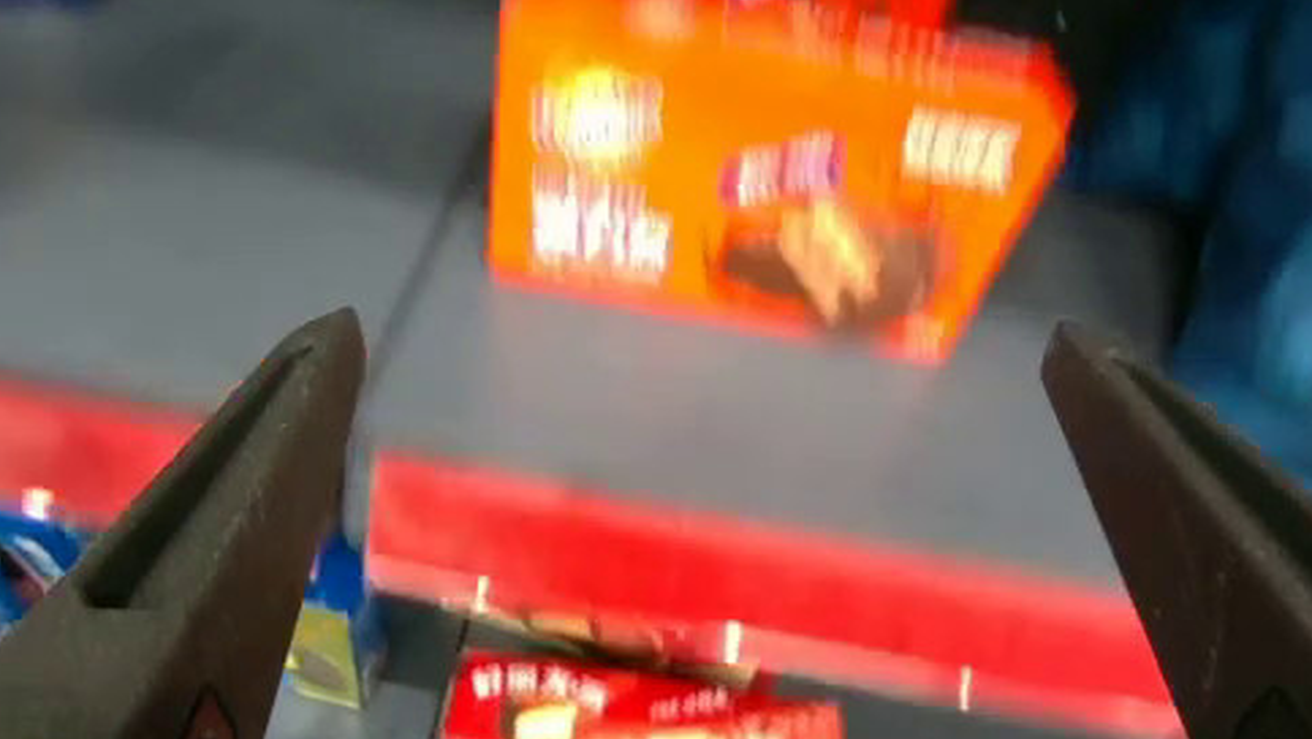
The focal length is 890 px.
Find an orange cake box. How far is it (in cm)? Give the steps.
Location: (775, 167)
Edges: (494, 111), (1031, 211)
Span in pixels = sqrt((1031 - 494)^2 + (211 - 111)^2) = 546 px
True span: about 18.1 cm
Depth = focal length * true span / span in pixels = 890 * 18.1 / 546 = 29.5 cm
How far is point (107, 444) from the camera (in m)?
0.282
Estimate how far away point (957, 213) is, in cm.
30.0
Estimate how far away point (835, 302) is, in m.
0.331
